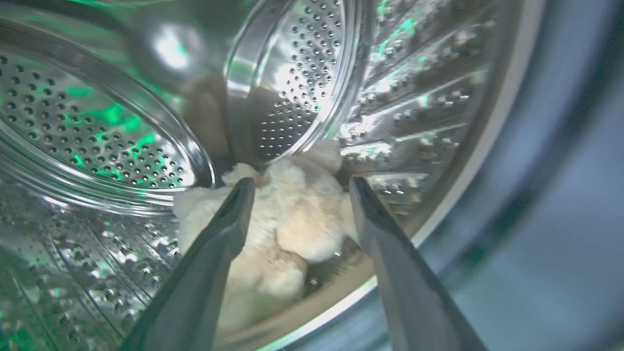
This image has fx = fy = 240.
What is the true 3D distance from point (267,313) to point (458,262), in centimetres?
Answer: Roughly 14 cm in a straight line.
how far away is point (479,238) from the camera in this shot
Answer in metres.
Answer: 0.12 m or so.
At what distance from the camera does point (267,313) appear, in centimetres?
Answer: Depth: 18 cm.
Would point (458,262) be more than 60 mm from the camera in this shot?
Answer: Yep.
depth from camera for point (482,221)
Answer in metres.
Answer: Its depth is about 0.12 m.
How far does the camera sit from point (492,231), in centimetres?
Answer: Approximately 12 cm.
